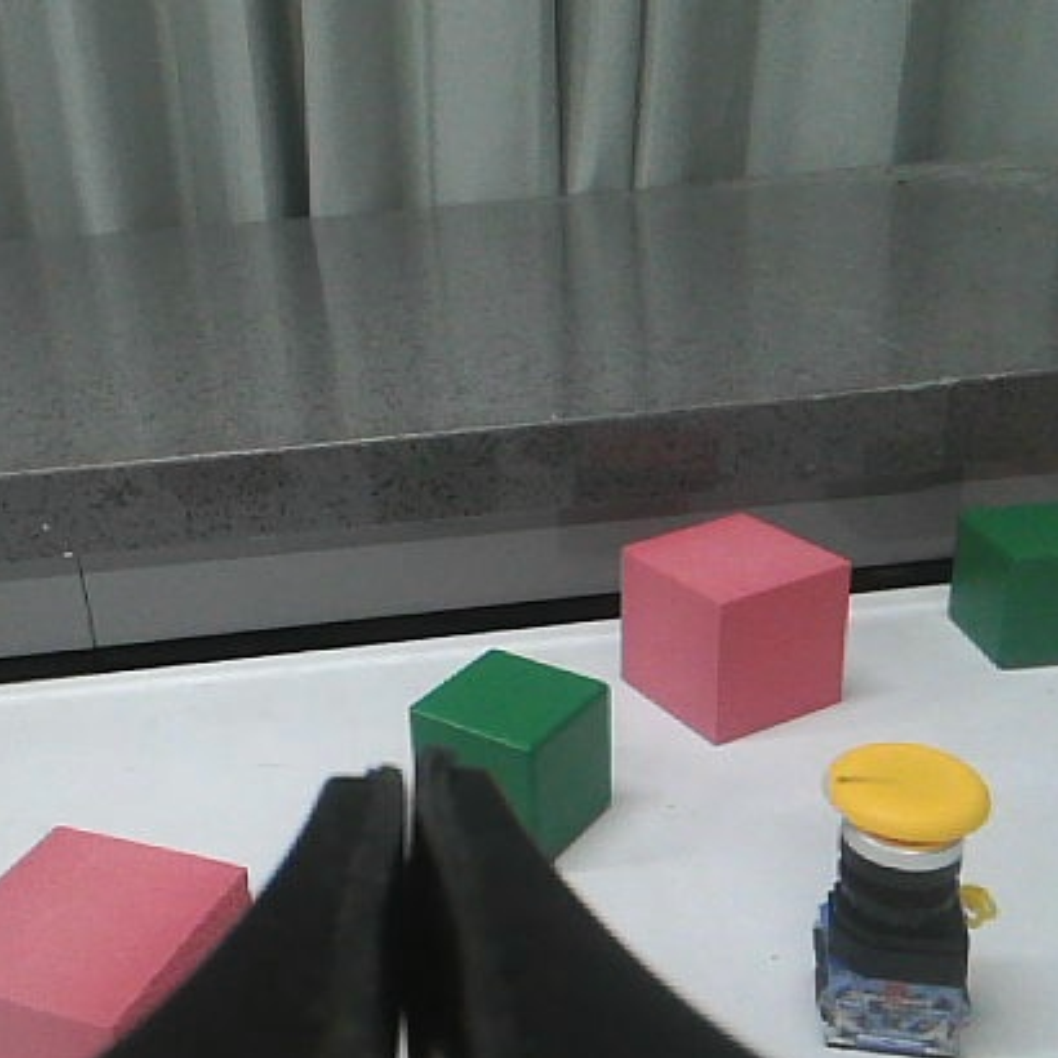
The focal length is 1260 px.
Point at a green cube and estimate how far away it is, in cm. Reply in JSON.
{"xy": [514, 747], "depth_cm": 39.4}
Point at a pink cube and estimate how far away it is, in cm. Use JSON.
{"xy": [68, 968], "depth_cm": 30.0}
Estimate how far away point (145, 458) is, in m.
0.52
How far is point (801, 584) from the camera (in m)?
0.46
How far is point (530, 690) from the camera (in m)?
0.42
